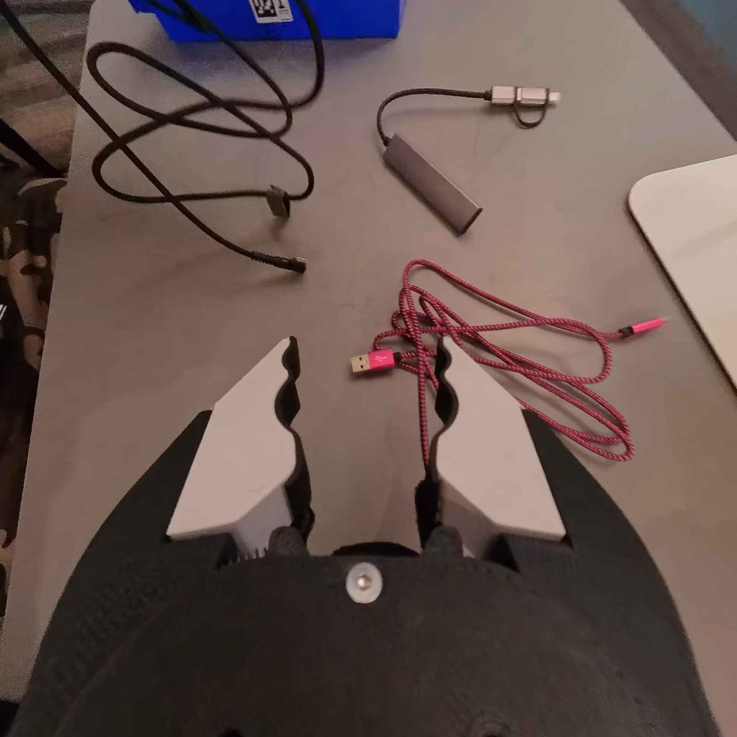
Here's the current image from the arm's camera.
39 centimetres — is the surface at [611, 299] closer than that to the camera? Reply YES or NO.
YES
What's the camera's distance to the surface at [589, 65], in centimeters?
approximately 28.7 centimetres
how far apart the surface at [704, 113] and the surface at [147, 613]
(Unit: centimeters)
approximately 45.3 centimetres
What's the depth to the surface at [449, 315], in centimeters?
approximately 21.7 centimetres
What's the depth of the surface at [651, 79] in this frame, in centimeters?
approximately 27.4 centimetres
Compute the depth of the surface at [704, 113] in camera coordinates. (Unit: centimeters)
approximately 25.7 centimetres
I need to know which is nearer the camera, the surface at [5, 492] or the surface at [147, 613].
the surface at [147, 613]
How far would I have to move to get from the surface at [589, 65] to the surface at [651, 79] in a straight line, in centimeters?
approximately 5.4 centimetres
